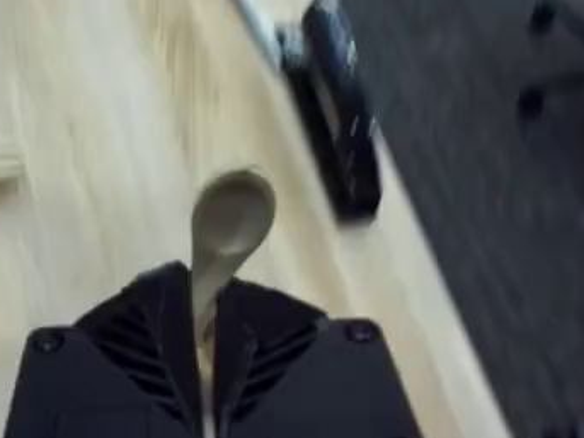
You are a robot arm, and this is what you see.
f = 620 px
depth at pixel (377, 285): 49.3 cm
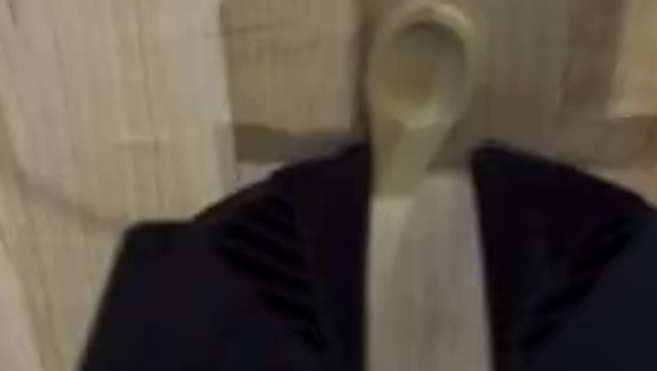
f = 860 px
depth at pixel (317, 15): 18.9 cm
